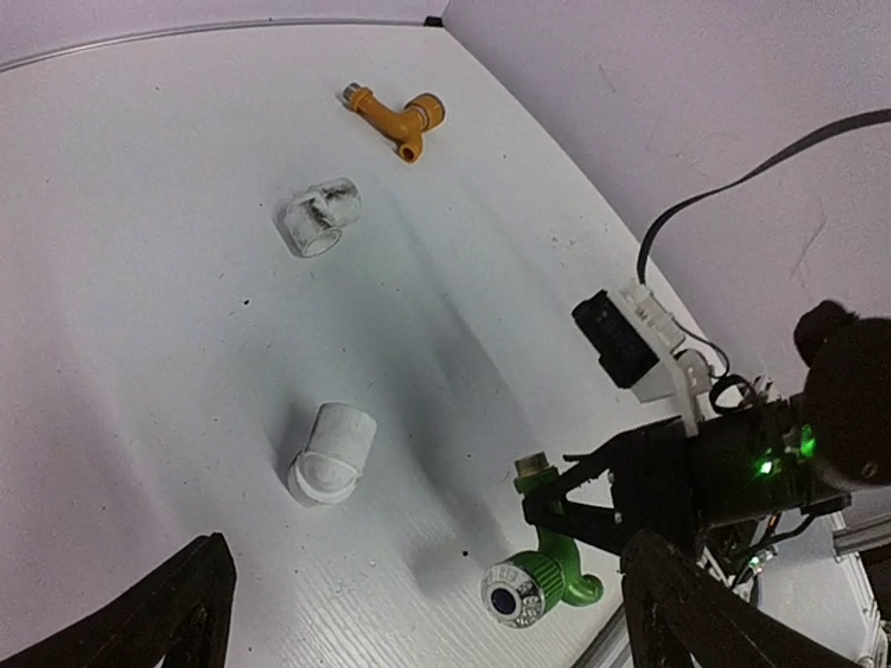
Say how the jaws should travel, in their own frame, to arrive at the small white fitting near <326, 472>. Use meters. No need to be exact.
You'd move 0.06 meters left, 0.08 meters down and 0.11 meters forward.
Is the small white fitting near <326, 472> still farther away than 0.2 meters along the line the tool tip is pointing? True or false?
False.
